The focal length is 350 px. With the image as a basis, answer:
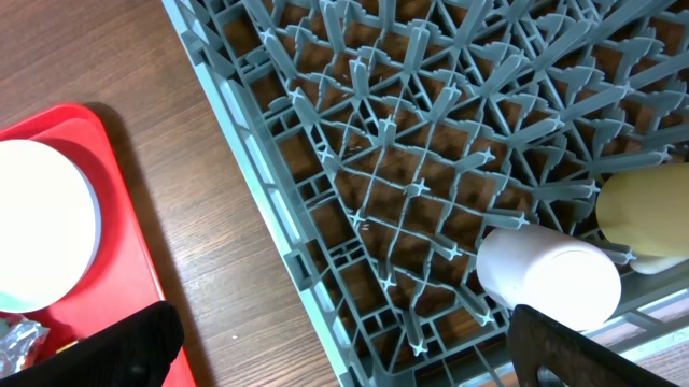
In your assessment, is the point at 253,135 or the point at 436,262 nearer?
the point at 253,135

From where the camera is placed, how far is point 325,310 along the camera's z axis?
0.895ft

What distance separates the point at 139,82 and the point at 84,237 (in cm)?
18.0

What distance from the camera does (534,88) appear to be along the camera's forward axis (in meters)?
0.313

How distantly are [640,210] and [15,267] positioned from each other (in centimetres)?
60.3

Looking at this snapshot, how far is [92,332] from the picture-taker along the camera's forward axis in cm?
38.0

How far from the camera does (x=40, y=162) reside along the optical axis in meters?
0.382

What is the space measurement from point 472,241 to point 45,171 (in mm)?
459

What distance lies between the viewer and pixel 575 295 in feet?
0.698

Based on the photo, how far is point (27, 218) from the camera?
38.7cm

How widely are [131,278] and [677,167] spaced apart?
1.616ft

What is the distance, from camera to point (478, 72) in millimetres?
318

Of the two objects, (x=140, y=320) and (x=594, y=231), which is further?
(x=594, y=231)

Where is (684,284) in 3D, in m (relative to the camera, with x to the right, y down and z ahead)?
(0.265, 0.071, 0.268)

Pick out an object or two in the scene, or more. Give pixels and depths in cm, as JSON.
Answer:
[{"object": "yellow cup", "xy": [645, 210], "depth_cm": 24.9}, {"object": "pinkish-white cup", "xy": [549, 274], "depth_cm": 21.5}]

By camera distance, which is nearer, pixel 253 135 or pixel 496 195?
pixel 253 135

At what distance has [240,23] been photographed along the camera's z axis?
0.360 m

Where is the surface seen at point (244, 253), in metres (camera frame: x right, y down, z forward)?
(-0.100, 0.063, 0.363)
